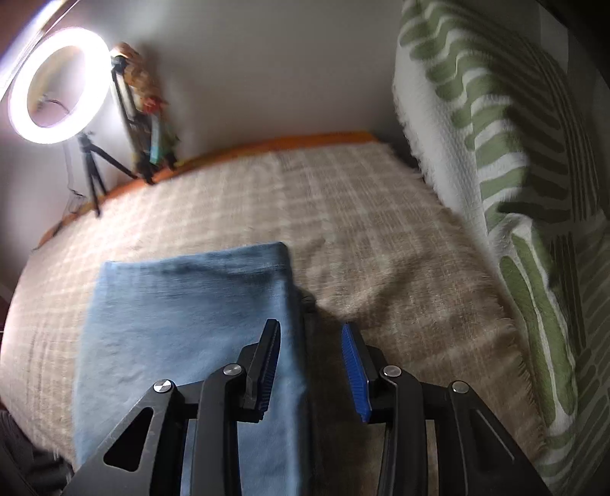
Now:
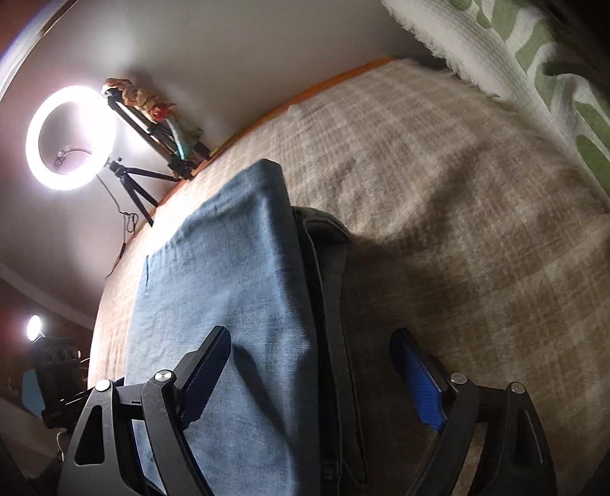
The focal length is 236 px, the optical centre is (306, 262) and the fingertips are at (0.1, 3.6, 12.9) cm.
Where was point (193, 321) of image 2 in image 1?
[181, 356]
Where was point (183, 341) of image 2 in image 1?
[167, 371]
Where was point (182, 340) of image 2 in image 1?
[167, 369]
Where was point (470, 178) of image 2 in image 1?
[409, 281]
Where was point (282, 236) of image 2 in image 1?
[292, 312]
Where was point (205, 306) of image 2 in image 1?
[197, 345]
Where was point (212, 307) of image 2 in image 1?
[206, 348]
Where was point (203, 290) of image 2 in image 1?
[193, 329]
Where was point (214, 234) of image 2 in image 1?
[217, 286]
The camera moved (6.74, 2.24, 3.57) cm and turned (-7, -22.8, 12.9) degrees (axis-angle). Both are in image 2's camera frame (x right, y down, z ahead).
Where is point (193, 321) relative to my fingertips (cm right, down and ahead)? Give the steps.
Same point in image 1: (181, 356)
Lens distortion: large, but it mostly cancels out here
Corrected for the turn = (181, 356) rotated by (7, 22.8, -12.9) degrees = (304, 329)
Shift in x = 304 - 193 = 111 px
Pixels from centre = 304 - 306 = -2 px
Depth = (focal length × move right - pixels from centre × move ahead) / shift = (236 × 6.74 - (-2) × 3.57) / 111 = (1590.64 - (-7.14)) / 111 = 1597.78 / 111 = 14.4 cm
Right of the camera ≈ -7.7 cm
Down from the camera ≈ 4.1 cm
From the fingertips = (right, down, depth) - fingertips = (-7.7, 4.1, 14.4) - (0.1, 3.6, 12.9) = (-7.8, 0.5, 1.5) cm
Would closing now pinch that exact spot? no
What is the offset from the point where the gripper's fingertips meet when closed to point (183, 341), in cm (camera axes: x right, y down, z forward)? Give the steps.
Same point in image 1: (167, 371)
Lens distortion: large, but it mostly cancels out here
Corrected for the turn = (167, 371) rotated by (7, 22.8, -12.9) degrees = (296, 342)
Shift in x = 296 - 183 = 113 px
Pixels from centre = 296 - 306 = -10 px
Depth = (focal length × move right - pixels from centre × move ahead) / shift = (236 × 6.74 - (-10) × 3.57) / 113 = (1590.64 - (-35.7)) / 113 = 1626.34 / 113 = 14.4 cm
Right of the camera ≈ -8.8 cm
Down from the camera ≈ 5.6 cm
From the fingertips = (right, down, depth) - fingertips = (-8.8, 5.6, 14.4) - (0.1, 3.6, 12.9) = (-8.9, 2.0, 1.5) cm
Would closing now pinch that exact spot? no
